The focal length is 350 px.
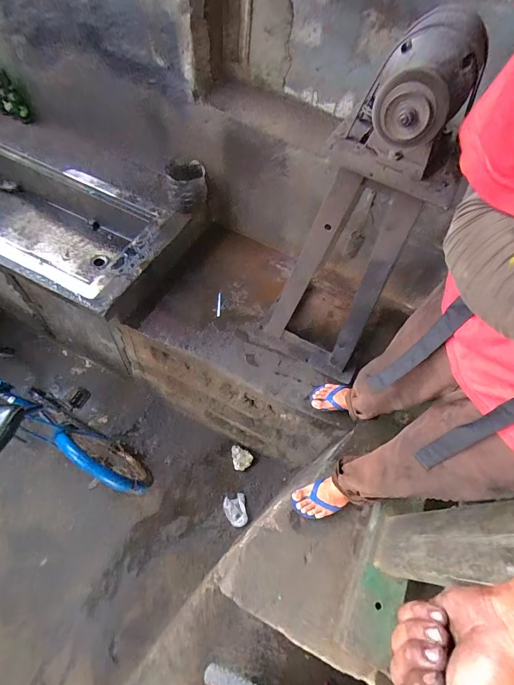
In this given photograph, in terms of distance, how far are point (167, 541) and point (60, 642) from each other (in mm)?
579

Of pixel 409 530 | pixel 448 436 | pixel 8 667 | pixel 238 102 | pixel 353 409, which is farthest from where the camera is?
pixel 8 667

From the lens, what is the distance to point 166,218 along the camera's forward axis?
62.34 inches

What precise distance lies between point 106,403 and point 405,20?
222.8 cm

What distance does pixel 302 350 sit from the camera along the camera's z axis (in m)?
1.448

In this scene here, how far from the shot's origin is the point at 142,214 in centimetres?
167.6

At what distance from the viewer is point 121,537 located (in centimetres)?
182.3

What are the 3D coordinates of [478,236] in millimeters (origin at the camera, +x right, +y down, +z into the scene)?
(160, -77, 252)

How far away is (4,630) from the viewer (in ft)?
5.308

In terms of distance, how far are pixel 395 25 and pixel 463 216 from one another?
3.871 feet

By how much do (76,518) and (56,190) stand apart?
5.616 feet

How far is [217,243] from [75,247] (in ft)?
2.446

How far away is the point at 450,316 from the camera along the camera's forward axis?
51.8cm

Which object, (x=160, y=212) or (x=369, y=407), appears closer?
(x=369, y=407)

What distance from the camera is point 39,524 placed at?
5.947 ft

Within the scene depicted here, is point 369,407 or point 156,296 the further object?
point 156,296

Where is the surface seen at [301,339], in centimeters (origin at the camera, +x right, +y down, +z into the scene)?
(18.5, -1.4, 145.1)

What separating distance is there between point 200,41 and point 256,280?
92.7 centimetres

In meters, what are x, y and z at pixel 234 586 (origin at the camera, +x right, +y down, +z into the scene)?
(-0.064, 0.708, 1.012)

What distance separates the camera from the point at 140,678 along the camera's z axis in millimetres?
1472

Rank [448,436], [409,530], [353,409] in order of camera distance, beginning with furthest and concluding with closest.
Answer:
[353,409] > [409,530] > [448,436]

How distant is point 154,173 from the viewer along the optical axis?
1.734m

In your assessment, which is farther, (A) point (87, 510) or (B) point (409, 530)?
(A) point (87, 510)
